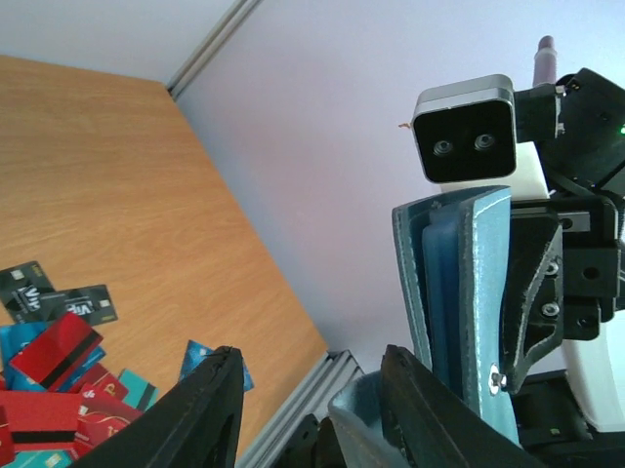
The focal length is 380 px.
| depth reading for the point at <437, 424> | 0.063 m |
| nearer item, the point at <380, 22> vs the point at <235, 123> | the point at <380, 22> |
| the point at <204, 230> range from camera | 0.716 m |
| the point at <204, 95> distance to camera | 0.870 m |
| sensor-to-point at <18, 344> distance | 0.407 m |
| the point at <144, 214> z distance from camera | 0.629 m |
